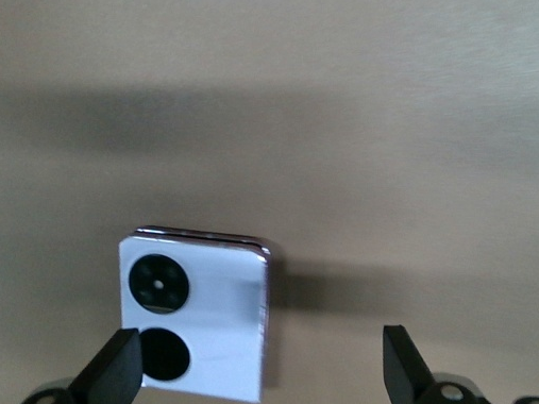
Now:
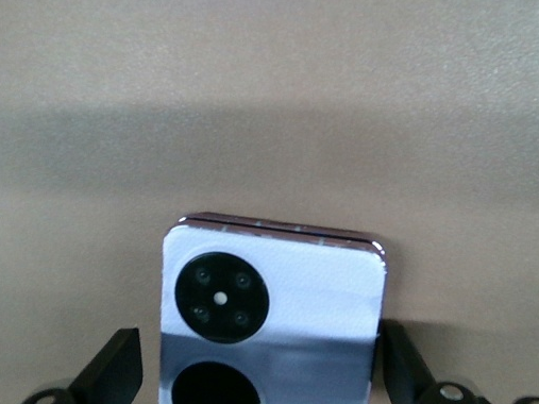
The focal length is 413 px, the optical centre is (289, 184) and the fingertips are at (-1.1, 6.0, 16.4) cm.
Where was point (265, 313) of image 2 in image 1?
[187, 293]
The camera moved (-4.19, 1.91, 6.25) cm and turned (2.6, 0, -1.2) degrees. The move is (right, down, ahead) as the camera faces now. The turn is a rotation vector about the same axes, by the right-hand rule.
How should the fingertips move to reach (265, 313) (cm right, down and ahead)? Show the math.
Match in image 1: (187, 293)
Lens distortion: small
Without the rotation = (187, 293) rotated by (-2.6, 0, 1.2) degrees = (183, 311)
Shift in x = 183 - 265 = -82 px
Pixels from centre = 183 - 289 = -106 px
Depth = (focal length × move right - pixels from centre × move ahead) / shift = (413 × (-4.19) - (-106) × 6.25) / (-82) = (-1730.47 - (-662.5)) / (-82) = -1067.97 / (-82) = 13.0 cm
Right of the camera = (x - centre x) × depth / focal length = (265 - 289) × 13.0 / 413 = -0.8 cm
Down from the camera = (y - centre y) × depth / focal length = (313 - 184) × 13.0 / 413 = 4.1 cm
From the fingertips = (right, down, depth) - fingertips = (-0.8, 4.1, 13.0) - (-1.1, 6.0, 16.4) = (0.3, -1.9, -3.4) cm
Between the fingers? no
